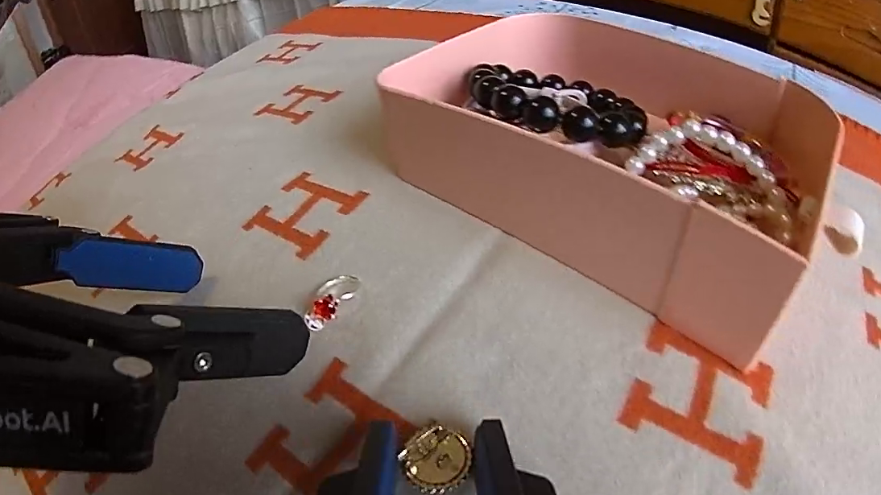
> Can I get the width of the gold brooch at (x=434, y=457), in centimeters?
The gold brooch at (x=434, y=457): about 1.8 cm.
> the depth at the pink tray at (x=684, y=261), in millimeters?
The camera is 128 mm from the pink tray at (x=684, y=261).
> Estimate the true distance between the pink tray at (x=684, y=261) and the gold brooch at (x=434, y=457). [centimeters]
Close to 8.9 cm.
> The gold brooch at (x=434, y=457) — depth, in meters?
0.126 m from the camera.
